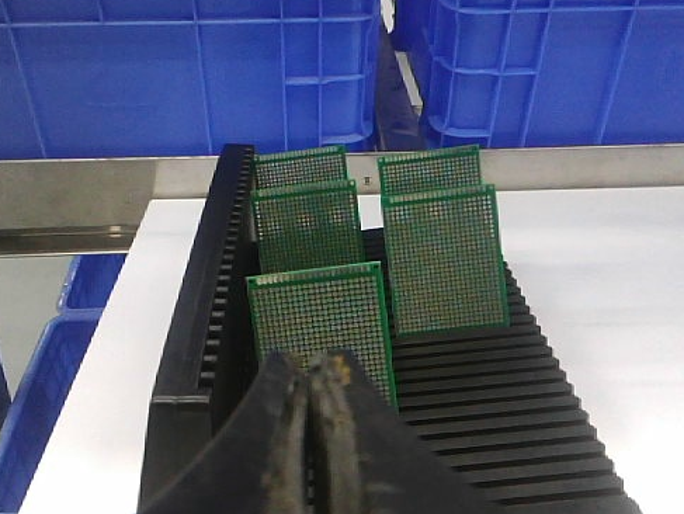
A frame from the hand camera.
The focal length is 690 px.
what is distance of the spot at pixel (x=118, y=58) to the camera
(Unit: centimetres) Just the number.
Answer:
51.9
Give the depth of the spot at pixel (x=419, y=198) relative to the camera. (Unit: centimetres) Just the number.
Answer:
35.8
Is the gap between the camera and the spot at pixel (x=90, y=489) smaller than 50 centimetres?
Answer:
yep
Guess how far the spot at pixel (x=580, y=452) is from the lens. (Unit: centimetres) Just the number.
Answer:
29.1
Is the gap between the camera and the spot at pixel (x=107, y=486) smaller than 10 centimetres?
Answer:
nope
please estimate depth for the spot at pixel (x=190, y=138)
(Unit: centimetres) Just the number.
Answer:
56.8
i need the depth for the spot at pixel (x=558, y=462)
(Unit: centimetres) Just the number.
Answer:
28.9
